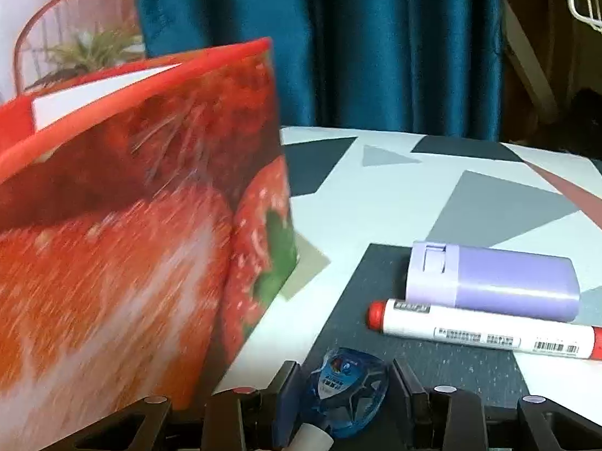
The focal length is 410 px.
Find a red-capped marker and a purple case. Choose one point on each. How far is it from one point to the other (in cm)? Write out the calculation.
Red-capped marker: pixel (392, 316), depth ≈ 19.2 cm
Purple case: pixel (444, 274), depth ≈ 19.9 cm
Offset across the image ≈ 3.3 cm
Depth offset = 19.9 - 19.2 = 0.7 cm
Straight-line distance = √(offset across the image² + depth offset²) = √(3.3² + 0.7²) = 3.4 cm
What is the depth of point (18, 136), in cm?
23.2
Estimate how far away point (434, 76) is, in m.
0.498
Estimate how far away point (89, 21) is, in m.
0.693
